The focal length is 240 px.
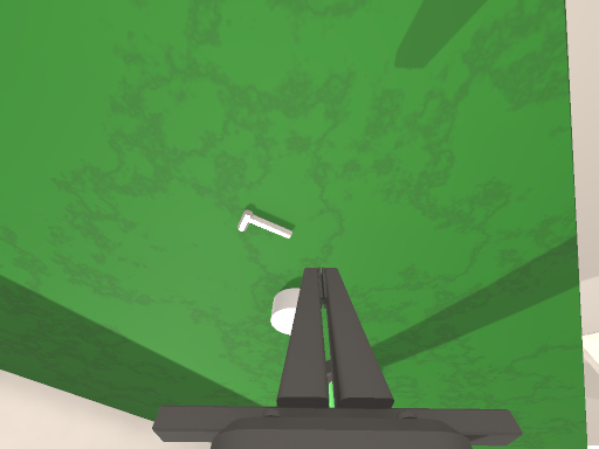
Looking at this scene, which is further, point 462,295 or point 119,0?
point 462,295

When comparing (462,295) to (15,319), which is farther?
(15,319)

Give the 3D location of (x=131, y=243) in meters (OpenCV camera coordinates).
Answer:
(-0.163, 0.019, 0.234)

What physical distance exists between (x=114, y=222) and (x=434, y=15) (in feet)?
0.92

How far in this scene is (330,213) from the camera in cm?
20.4

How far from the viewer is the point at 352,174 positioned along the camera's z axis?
18.3 centimetres

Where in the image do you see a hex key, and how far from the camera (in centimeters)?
(262, 222), 20.5 centimeters

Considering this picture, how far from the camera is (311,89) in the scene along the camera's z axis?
15.0 centimetres

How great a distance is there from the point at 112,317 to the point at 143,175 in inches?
9.19

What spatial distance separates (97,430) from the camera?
49.4 centimetres

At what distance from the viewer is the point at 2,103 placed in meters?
0.16

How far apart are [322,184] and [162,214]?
14.2 cm

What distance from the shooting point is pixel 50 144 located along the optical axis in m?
0.18

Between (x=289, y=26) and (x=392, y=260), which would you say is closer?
(x=289, y=26)

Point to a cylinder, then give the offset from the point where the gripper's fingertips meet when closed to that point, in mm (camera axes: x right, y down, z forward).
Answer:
(284, 310), offset (-26, 64, 125)

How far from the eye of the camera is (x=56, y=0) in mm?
130

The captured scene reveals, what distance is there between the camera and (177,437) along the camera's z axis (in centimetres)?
6.9

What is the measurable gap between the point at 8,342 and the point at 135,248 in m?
0.34

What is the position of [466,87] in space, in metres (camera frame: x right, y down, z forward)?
(0.101, -0.083, 0.146)
